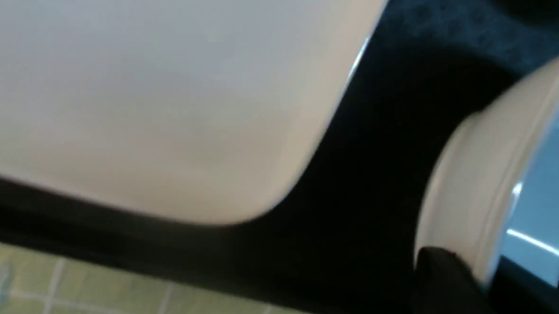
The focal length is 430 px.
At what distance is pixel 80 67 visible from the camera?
166 mm

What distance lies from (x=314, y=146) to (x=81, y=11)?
0.101 meters

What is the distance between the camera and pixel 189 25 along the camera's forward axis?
6.56 inches

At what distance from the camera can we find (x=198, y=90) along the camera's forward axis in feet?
0.564

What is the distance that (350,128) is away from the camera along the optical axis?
0.620ft

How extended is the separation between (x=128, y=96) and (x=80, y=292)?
99 millimetres

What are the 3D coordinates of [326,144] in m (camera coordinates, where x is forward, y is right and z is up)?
(0.190, 0.021, 0.005)

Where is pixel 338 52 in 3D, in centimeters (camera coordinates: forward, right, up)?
(17.2, 2.4, 4.2)

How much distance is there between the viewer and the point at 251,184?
0.178 metres

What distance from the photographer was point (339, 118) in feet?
0.616

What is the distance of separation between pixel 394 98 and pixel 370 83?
13 mm

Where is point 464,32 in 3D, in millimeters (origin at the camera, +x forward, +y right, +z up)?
(183, 79, 53)

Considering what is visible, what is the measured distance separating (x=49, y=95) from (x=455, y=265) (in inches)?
5.97

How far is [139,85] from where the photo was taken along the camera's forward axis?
0.169 meters

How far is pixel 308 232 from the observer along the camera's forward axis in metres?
0.200

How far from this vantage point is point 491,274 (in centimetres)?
9.8

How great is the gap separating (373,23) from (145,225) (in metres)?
0.130
